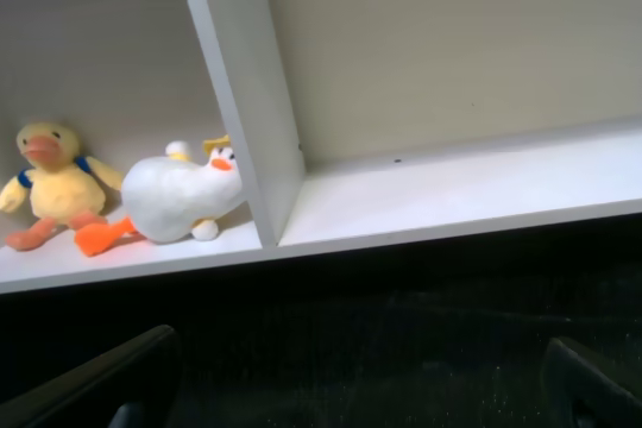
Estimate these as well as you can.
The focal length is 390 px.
If a tool sweeps the white plush duck near [182, 194] rightward in the camera image, does the white plush duck near [182, 194] get closer to the yellow plush duck near [61, 183]? Answer: No
Turn this photo 90° to the right: does the white plush duck near [182, 194] end up below or above the yellow plush duck near [61, 183]? Answer: Below
